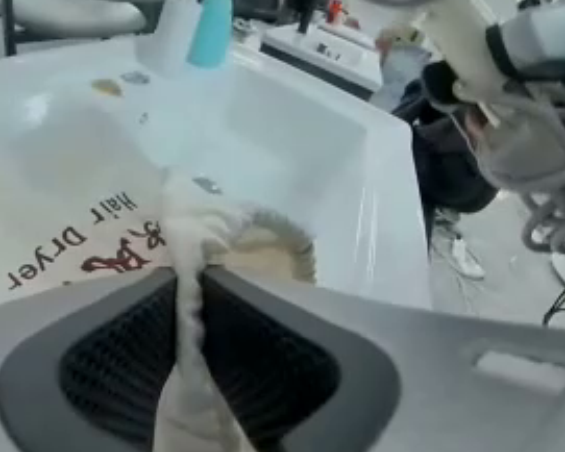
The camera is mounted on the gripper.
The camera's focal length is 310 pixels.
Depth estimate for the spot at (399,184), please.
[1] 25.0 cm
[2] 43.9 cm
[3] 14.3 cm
2
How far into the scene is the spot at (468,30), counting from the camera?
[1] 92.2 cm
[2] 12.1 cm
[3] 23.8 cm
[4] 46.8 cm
2
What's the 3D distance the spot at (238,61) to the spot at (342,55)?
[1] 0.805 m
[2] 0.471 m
1
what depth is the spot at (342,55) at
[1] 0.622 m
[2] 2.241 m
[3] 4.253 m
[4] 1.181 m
4
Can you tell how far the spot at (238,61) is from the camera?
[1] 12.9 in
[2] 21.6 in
2
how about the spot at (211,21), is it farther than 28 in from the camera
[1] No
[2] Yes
1
